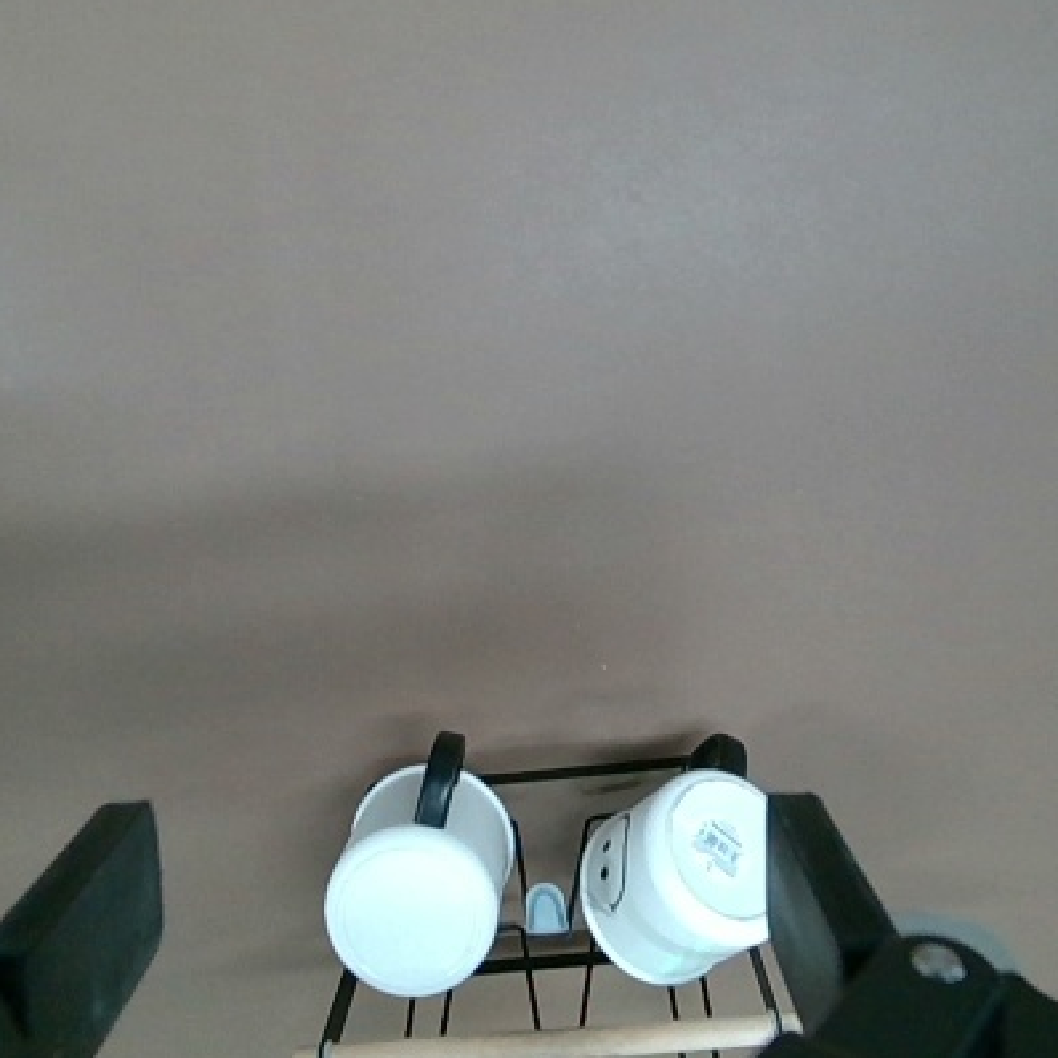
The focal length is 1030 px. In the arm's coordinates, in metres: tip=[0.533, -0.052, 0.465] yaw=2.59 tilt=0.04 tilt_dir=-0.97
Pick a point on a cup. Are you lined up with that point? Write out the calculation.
Cup: at (423, 867)
Spot straight below the gripper: (535, 462)
Error right in the picture ≈ -0.053 m
Error up in the picture ≈ -0.184 m
Picture right, in the arm's axes = (cos(yaw), sin(yaw)) = (cos(2.59), sin(2.59)) = (-0.852, 0.524)
Picture up, in the arm's axes = (-sin(yaw), cos(yaw)) = (-0.524, -0.852)
Move = error right × picture right + error up × picture up = -0.053 × (-0.852, 0.524) + (-0.184) × (-0.524, -0.852) = (0.142, 0.129) m
Goal = tip + move = (0.533, -0.052) + (0.142, 0.129) = (0.675, 0.077) m
Length of the move = √(0.142² + 0.129²) = 0.192 m
Lined up (within 0.02 m)? 0.192 ≥ 0.02, so no
